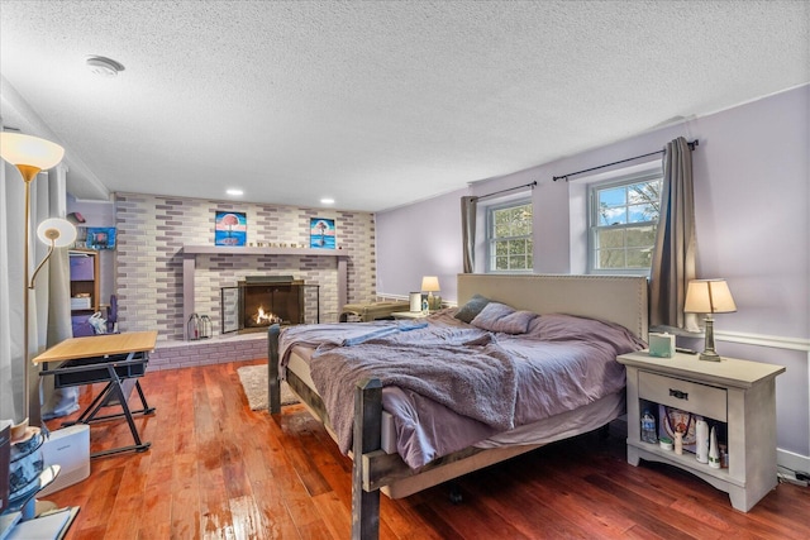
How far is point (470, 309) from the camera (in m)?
3.858
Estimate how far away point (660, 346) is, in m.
2.372
